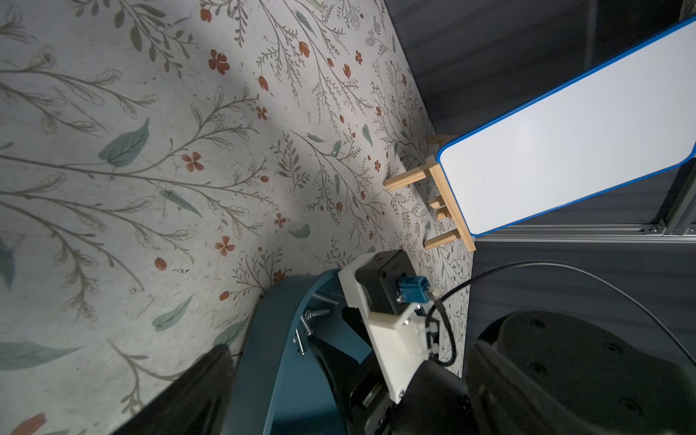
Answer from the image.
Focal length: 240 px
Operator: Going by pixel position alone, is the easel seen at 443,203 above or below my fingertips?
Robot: above
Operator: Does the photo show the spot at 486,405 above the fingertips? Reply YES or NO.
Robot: NO
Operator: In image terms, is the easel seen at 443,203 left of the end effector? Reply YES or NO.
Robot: NO
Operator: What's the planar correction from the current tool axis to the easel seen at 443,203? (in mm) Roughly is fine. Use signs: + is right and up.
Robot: 158, -72
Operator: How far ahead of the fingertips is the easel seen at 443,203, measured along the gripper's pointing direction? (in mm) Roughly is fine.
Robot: 301
